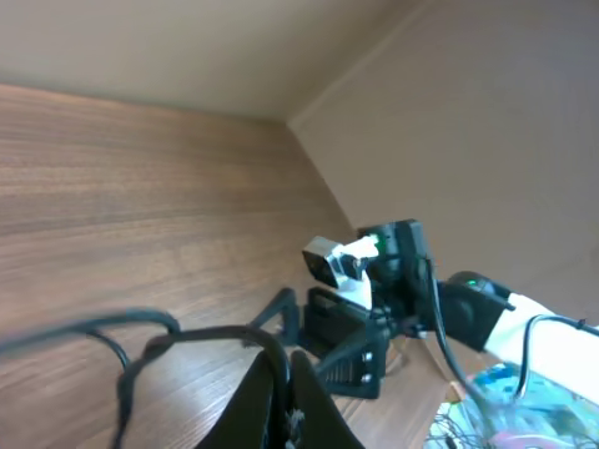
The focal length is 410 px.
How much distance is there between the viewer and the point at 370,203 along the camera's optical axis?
104.2 cm

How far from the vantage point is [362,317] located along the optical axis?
1.203 feet

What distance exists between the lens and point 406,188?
99.4cm

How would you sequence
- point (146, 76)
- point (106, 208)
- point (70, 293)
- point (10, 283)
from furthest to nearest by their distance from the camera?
point (146, 76) → point (106, 208) → point (70, 293) → point (10, 283)

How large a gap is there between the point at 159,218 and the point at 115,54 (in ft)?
0.840

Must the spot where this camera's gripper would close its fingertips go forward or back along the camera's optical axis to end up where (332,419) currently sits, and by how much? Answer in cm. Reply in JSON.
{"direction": "back", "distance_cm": 3.3}

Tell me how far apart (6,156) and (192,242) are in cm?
26.5

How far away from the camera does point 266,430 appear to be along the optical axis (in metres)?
0.061

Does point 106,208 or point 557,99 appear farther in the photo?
point 557,99

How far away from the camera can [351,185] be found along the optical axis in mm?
1062

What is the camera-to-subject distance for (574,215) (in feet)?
2.739

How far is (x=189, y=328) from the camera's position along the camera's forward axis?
21.03 inches

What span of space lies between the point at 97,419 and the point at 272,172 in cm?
62.1

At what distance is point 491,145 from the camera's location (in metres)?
0.895

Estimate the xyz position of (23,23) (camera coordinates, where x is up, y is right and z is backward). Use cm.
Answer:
(24.6, -33.7, -47.9)

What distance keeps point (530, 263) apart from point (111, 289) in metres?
0.831

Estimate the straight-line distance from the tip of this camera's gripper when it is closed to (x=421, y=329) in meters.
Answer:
0.358

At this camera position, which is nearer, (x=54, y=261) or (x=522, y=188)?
(x=54, y=261)

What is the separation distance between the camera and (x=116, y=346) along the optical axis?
1.480ft

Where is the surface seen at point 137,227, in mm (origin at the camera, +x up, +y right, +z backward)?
(-4, -227, -561)

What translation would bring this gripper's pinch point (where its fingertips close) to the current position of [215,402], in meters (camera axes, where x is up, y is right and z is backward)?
(-0.190, -0.102, -0.409)

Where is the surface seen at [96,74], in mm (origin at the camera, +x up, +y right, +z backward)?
(231, -312, -609)

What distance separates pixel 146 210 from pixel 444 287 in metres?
0.422

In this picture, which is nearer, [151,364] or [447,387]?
[151,364]

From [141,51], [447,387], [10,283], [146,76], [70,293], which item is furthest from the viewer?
[447,387]

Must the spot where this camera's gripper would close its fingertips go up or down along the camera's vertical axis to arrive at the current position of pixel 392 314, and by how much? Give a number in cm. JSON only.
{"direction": "down", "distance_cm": 6.2}

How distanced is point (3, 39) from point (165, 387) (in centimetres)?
46.9
